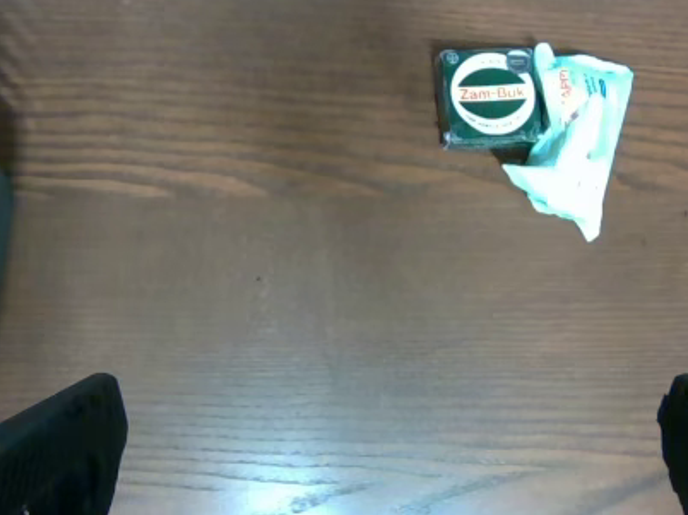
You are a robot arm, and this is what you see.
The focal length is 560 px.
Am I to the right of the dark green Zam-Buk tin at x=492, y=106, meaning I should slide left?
no
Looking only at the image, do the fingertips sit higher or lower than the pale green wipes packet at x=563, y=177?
lower
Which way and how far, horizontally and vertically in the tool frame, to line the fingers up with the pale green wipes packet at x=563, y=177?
11.0cm to the right, then 6.1cm down
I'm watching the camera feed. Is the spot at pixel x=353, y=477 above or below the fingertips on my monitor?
below
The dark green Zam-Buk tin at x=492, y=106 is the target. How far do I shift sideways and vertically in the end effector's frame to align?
6.7cm to the right, then 2.5cm down
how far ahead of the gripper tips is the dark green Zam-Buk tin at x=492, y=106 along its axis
28.3cm
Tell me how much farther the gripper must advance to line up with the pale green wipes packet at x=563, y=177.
25.0cm
